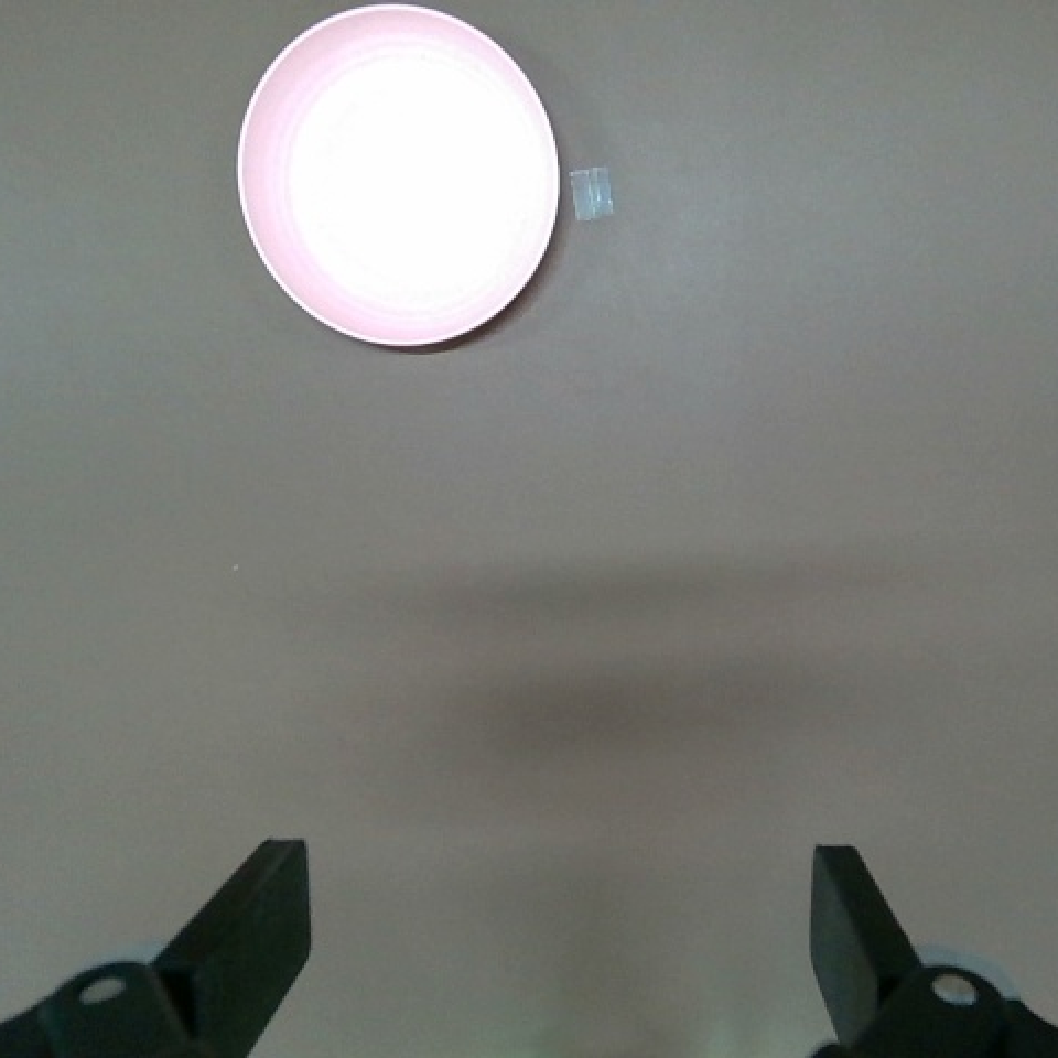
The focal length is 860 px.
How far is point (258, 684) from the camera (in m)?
0.609
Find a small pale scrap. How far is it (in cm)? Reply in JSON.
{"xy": [594, 197], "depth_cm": 54.2}
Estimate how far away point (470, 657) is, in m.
0.600
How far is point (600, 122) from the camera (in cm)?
53.4
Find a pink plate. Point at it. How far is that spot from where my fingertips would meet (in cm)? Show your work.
Where the fingertips would meet: pixel (563, 861), depth ≈ 16.4 cm
Pink plate: pixel (395, 175), depth ≈ 53.7 cm
Ahead = object depth - fingertip depth = 53.7 - 16.4 = 37.3 cm
Right of the fingertips ≈ -13.0 cm
Down from the fingertips ≈ -29.2 cm
Total distance = √(ahead² + right² + down²) = √(37.3² + (-13.0)² + (-29.2)²) = 49.1 cm
